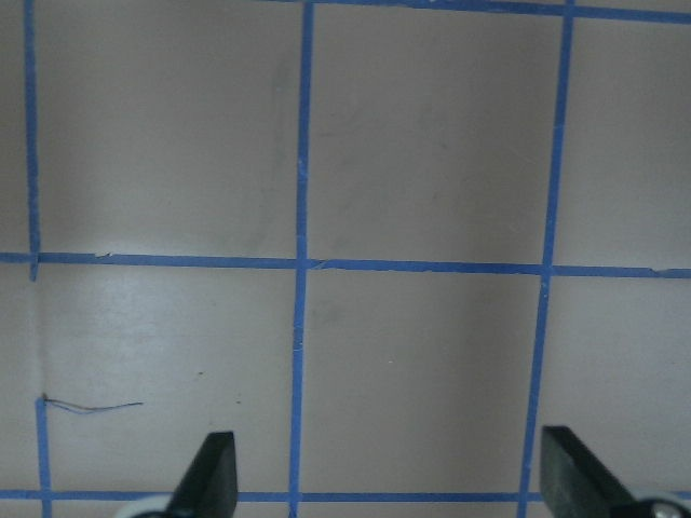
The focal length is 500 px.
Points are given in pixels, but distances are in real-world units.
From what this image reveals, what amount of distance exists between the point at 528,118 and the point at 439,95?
3.41 inches

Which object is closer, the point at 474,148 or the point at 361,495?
the point at 474,148

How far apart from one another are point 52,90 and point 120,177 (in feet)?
0.31

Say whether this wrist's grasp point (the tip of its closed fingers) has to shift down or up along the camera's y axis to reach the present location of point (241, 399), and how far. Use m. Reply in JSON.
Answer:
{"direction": "down", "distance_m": 0.081}

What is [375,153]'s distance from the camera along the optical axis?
467 millimetres

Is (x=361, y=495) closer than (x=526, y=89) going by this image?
No

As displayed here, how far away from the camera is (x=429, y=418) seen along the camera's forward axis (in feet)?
1.67

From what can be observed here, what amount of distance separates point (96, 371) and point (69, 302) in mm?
71

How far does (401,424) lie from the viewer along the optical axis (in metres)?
0.51

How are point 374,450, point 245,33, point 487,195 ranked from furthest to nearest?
point 374,450, point 487,195, point 245,33

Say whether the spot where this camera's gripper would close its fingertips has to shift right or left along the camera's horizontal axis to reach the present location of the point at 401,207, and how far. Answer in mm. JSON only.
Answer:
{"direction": "right", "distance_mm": 39}

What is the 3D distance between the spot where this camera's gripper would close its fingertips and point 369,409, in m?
0.36

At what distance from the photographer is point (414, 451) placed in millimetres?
512

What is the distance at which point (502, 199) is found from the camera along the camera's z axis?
479 millimetres

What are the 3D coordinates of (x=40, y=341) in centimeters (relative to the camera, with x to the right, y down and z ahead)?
(-29.3, 7.9, 47.7)

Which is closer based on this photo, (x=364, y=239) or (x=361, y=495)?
(x=364, y=239)

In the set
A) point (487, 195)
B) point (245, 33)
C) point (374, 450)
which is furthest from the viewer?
point (374, 450)

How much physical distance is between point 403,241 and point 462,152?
0.327ft

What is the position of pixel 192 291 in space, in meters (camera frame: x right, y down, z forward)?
(-0.147, 0.031, 0.478)

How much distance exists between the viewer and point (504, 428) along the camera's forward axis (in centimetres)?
51.3

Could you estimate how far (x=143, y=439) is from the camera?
496 millimetres

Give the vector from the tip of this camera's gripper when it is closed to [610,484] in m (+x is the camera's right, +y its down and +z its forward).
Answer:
(0.047, -0.007, -0.048)

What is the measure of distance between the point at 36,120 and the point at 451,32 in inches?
15.06

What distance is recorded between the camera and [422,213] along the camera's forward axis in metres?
0.48

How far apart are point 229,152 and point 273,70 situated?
8.4 centimetres

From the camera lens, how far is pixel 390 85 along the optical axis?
459mm

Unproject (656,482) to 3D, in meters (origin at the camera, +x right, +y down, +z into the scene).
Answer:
(0.330, 0.239, 0.531)
